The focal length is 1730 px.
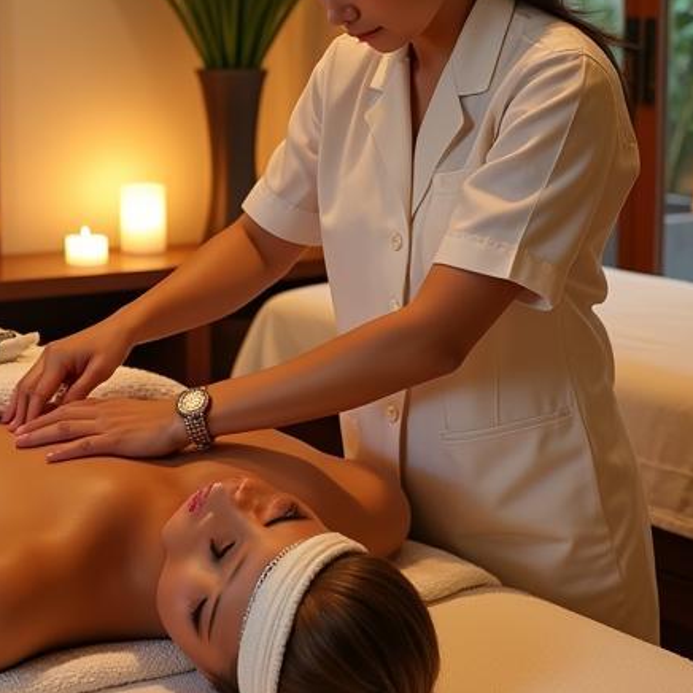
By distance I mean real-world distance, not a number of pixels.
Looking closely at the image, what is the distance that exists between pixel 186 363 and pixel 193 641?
2.46 metres

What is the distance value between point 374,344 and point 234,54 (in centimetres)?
246

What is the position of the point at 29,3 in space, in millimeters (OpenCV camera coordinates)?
(-760, -821, 4057)

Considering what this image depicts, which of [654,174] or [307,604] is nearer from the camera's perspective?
[307,604]

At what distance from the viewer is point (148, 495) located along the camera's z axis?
175 centimetres

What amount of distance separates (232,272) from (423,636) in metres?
0.75

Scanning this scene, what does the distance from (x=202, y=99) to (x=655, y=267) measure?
4.23ft

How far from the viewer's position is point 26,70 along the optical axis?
408cm

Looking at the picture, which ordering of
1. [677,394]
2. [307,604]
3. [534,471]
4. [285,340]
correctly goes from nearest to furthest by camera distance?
[307,604]
[534,471]
[677,394]
[285,340]

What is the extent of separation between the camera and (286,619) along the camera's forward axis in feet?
4.81

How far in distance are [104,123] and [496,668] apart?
280 cm

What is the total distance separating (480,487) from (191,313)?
0.43 metres

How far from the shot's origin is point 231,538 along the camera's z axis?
1595mm

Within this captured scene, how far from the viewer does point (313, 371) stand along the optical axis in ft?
5.78

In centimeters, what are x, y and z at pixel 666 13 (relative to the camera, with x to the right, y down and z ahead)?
(66, -69, 356)

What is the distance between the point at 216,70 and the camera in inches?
161

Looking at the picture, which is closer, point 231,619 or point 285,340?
point 231,619

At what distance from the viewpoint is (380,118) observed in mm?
1952

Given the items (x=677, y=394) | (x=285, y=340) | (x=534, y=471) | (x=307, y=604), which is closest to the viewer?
(x=307, y=604)

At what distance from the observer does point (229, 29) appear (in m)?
4.06

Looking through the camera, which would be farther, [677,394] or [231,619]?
[677,394]

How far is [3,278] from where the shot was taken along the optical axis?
3754mm

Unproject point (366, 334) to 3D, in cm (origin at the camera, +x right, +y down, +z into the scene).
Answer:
(2, -1, 175)
